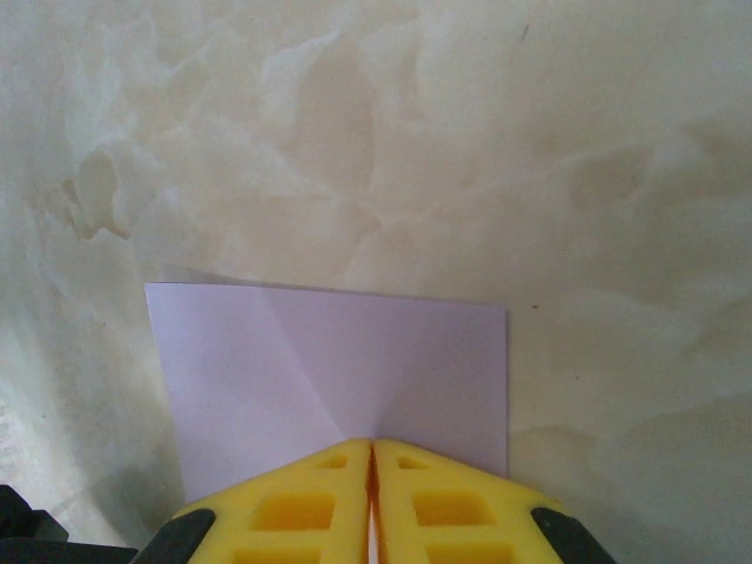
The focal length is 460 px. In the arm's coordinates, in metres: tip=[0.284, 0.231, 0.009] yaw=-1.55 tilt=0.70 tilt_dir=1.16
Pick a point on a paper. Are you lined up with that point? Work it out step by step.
Paper: at (280, 373)
Where the gripper would land if lowered vertically: (380, 461)
Gap right in the picture ~ -0.029 m
Gap up in the picture ~ 0.013 m
Picture right, in the arm's axes = (cos(yaw), sin(yaw)) = (cos(-1.55), sin(-1.55)) = (0.021, -1.000)
Picture up, in the arm's axes = (-sin(yaw), cos(yaw)) = (1.000, 0.021)
Move = gap right * picture right + gap up * picture up = -0.029 * (0.021, -1.000) + 0.013 * (1.000, 0.021) = (0.012, 0.029) m
New position = tip + move = (0.284, 0.231) + (0.012, 0.029) = (0.296, 0.260) m
Distance to move = sqrt(0.012**2 + 0.029**2) = 0.031 m
Lined up (within 0.02 m)? 0.031 >= 0.02, so no
